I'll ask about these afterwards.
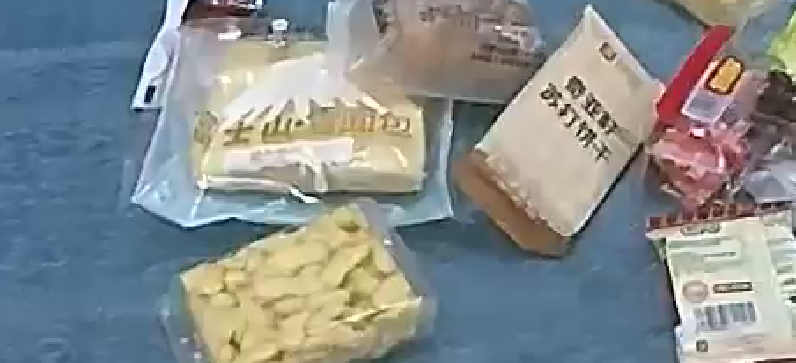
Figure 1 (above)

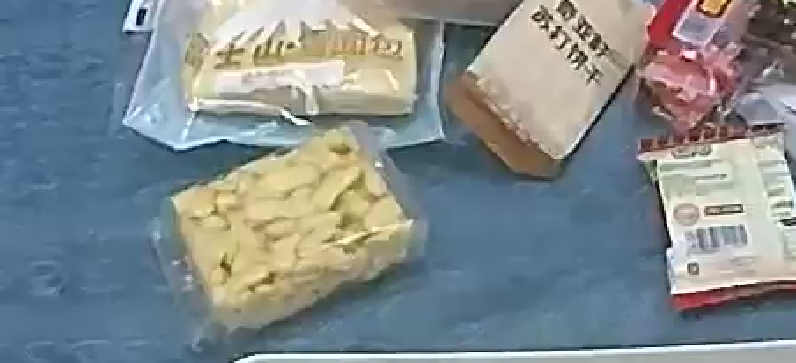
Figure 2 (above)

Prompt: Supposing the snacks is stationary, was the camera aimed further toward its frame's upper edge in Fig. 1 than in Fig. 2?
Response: Yes.

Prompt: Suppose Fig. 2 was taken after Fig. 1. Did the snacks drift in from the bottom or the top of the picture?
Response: The bottom.

